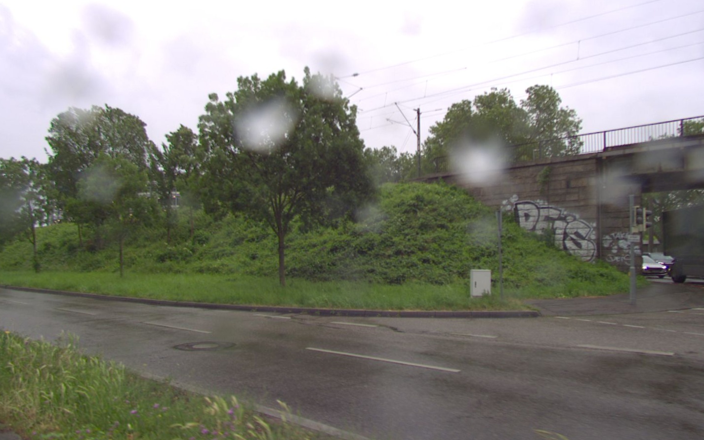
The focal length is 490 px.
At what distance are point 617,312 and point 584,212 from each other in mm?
10879

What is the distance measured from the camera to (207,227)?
3946cm

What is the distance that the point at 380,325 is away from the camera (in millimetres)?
14325

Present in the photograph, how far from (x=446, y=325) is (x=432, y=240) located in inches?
476

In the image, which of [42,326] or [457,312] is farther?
[457,312]

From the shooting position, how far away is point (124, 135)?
46.3m

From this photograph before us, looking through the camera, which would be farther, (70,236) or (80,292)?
(70,236)

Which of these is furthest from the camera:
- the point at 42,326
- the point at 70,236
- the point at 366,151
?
the point at 70,236

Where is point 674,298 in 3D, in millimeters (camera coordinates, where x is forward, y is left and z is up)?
(17021, -11267, -2653)

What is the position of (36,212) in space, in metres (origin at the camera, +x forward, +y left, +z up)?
(41.36, 26.29, 0.62)

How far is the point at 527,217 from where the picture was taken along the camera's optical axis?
87.1ft

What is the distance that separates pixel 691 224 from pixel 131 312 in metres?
26.2

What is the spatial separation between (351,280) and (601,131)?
1449cm

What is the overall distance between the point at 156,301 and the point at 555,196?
19831 millimetres

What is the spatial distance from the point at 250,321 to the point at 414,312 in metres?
4.54

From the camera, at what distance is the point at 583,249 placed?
24646 millimetres

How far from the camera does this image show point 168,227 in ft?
125

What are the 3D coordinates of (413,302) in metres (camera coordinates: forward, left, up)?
(14.48, -1.84, -2.39)

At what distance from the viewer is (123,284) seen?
83.7ft

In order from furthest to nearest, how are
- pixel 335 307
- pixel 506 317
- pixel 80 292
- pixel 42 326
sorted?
pixel 80 292 > pixel 335 307 > pixel 506 317 > pixel 42 326

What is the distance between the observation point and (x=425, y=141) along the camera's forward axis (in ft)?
232

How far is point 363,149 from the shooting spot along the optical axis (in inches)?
777

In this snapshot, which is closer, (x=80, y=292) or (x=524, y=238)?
(x=80, y=292)
